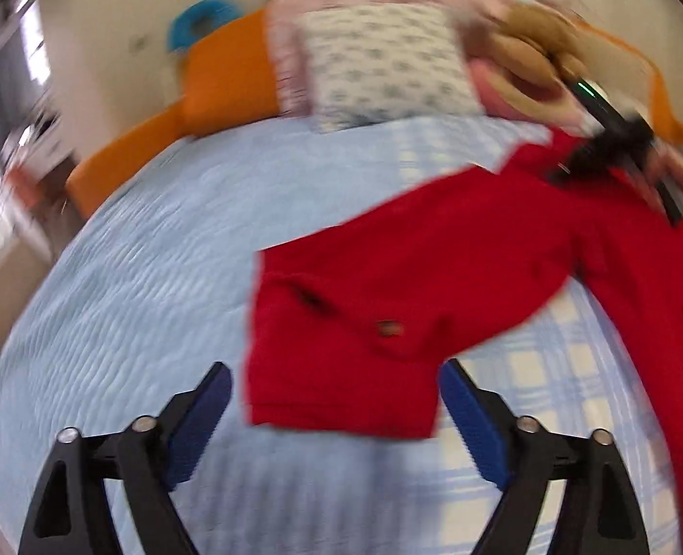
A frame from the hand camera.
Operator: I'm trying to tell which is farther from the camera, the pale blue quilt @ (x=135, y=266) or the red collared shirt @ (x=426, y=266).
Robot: pale blue quilt
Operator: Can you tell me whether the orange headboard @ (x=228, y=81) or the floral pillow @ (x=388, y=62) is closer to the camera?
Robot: floral pillow
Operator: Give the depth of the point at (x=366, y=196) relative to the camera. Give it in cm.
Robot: 36.4
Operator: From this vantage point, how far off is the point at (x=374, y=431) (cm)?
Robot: 16.0
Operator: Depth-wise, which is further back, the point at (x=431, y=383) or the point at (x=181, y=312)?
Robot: point at (x=181, y=312)
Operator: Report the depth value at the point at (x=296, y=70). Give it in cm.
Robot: 66.0
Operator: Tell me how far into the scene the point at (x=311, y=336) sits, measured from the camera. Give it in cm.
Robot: 20.7
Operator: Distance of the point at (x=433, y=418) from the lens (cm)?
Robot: 16.0
